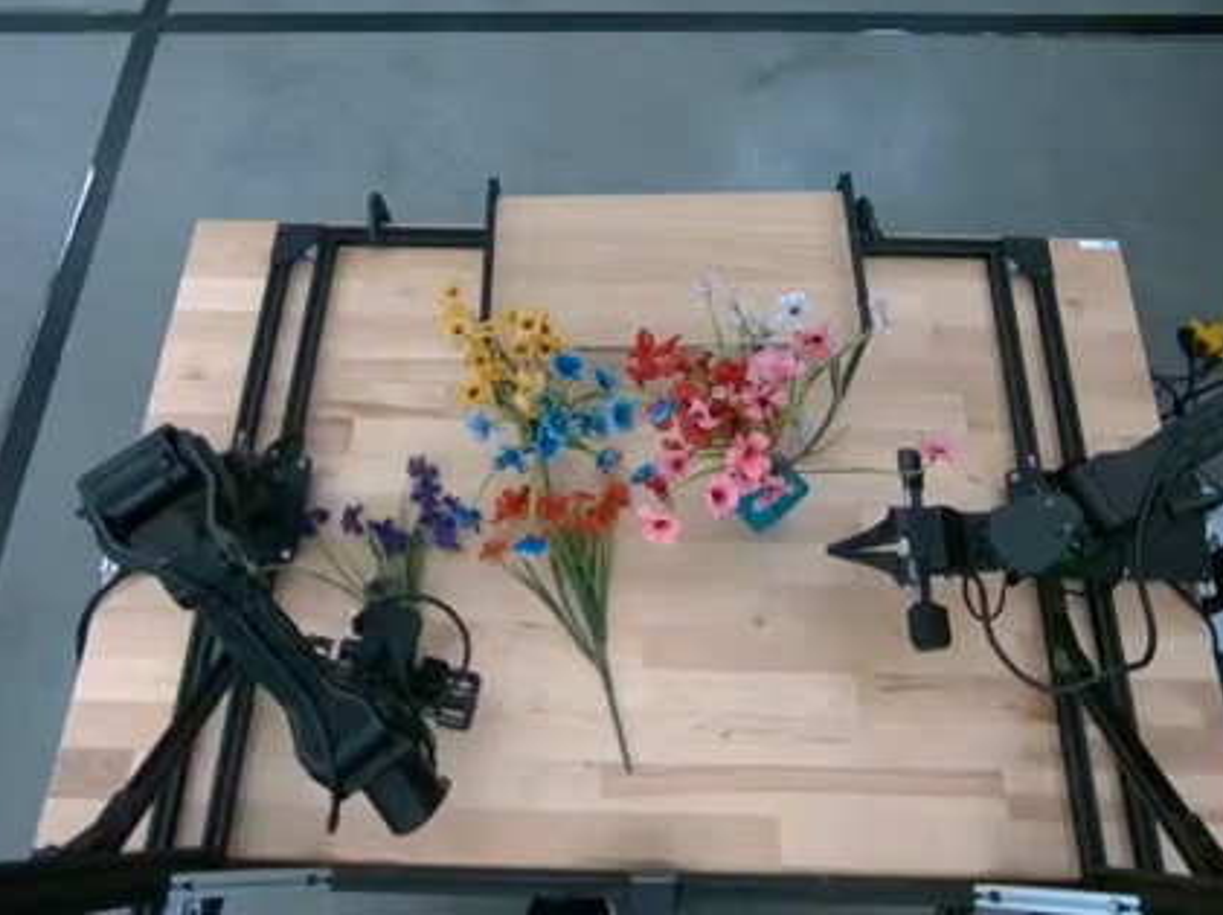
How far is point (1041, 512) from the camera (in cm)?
76.5
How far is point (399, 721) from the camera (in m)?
0.745
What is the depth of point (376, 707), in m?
0.736
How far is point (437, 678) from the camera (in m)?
0.907
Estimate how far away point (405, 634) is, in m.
0.874
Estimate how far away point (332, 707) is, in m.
0.709
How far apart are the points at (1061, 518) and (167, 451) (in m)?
0.696
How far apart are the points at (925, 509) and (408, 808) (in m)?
0.511
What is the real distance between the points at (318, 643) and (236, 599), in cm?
25.9
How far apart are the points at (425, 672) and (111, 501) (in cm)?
36.1
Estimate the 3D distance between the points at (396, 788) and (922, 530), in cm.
50.1
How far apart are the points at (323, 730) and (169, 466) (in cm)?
23.1
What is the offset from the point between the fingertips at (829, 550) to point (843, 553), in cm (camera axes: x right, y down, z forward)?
1.1, 0.1, -1.3
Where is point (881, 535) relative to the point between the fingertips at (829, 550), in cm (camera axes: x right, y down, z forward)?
4.4, -1.9, -2.8
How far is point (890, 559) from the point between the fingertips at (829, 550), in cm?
6.5
